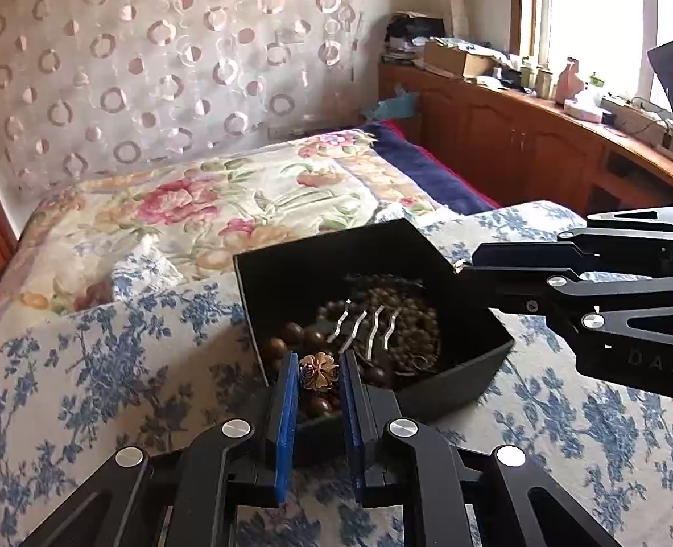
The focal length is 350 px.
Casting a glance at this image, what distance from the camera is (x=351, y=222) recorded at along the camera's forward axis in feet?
2.897

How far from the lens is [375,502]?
6.8 centimetres

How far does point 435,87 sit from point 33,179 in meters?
2.338

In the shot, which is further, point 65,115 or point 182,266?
point 65,115

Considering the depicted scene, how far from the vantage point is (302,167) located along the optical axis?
115.7 cm

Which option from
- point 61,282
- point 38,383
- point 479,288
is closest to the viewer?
point 479,288

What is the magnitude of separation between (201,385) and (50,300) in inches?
27.32

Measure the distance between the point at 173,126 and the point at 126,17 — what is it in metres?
0.722

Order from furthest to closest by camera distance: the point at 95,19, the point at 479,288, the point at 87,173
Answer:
the point at 87,173, the point at 95,19, the point at 479,288

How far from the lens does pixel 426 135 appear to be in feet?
5.990

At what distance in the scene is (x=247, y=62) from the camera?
1.666 metres

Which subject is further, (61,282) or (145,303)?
(61,282)

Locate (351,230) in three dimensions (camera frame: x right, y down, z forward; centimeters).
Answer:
(1.0, -3.0, 24.3)

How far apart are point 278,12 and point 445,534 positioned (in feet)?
7.014

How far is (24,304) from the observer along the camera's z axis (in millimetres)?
543

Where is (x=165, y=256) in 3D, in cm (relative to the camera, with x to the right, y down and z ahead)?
(-41.4, -4.2, 77.8)

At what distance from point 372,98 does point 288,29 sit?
0.720 metres

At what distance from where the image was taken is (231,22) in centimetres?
147.9

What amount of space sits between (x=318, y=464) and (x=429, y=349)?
9.9 cm

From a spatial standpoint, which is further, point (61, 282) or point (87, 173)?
point (87, 173)

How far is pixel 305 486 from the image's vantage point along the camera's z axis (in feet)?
0.540

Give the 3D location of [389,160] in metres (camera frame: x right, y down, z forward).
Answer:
(0.196, -0.409, 1.215)

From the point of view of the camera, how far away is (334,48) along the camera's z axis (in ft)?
5.831
